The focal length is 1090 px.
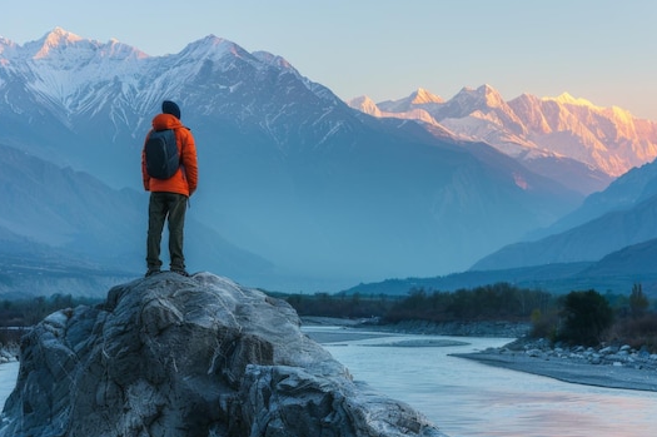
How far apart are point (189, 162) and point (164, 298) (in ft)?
8.79

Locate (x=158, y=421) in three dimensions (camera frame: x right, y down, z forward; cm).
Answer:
(-211, 251, 1350)

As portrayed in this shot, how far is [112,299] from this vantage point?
53.6 ft

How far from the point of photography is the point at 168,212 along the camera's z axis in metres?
16.5

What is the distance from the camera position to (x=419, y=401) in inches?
1697

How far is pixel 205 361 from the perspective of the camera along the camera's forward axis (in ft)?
45.7

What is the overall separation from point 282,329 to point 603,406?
30454mm

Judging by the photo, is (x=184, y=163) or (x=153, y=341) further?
(x=184, y=163)

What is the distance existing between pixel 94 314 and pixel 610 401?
32484mm

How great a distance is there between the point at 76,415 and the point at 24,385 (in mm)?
2344

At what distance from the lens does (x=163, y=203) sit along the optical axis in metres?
16.4

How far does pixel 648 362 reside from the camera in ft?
209

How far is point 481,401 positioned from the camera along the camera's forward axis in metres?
44.4

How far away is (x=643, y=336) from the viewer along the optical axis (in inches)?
2920

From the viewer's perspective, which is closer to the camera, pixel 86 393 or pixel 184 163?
pixel 86 393

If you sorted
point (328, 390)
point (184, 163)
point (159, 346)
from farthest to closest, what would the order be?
point (184, 163), point (159, 346), point (328, 390)

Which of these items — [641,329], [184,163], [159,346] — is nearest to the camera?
[159,346]

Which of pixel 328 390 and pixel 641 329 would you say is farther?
pixel 641 329

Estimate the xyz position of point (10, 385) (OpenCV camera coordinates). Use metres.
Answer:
(-15.30, 8.01, 52.46)

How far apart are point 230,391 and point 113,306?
334 centimetres

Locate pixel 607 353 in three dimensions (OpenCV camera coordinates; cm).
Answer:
(1840, 891, 7149)

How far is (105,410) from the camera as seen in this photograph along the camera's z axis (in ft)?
45.1

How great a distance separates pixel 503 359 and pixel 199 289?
61.9 meters
